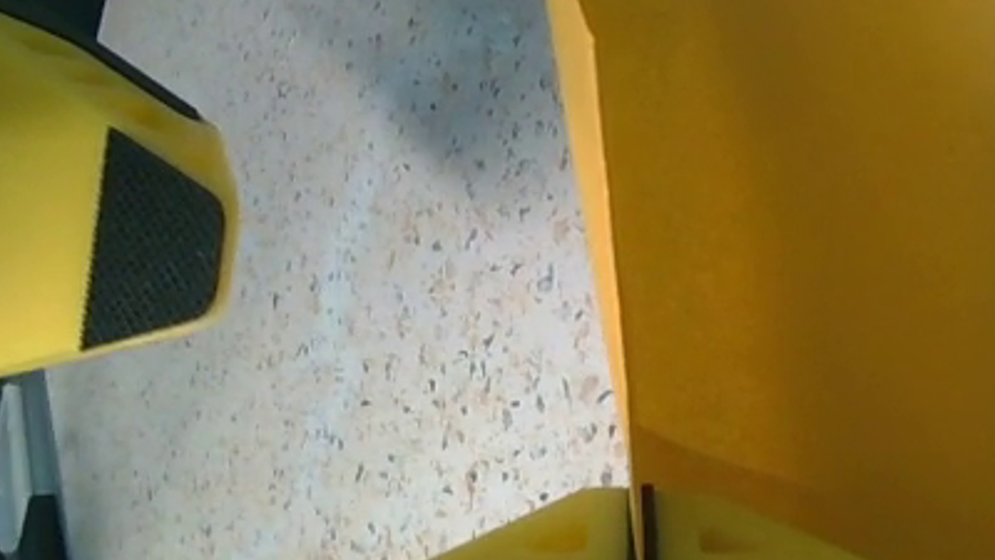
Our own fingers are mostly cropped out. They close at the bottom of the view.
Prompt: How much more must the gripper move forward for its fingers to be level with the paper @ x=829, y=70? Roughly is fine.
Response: about 0.04 metres

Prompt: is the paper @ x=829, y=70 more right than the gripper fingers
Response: yes

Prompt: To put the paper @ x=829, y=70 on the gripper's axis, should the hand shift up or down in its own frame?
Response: up

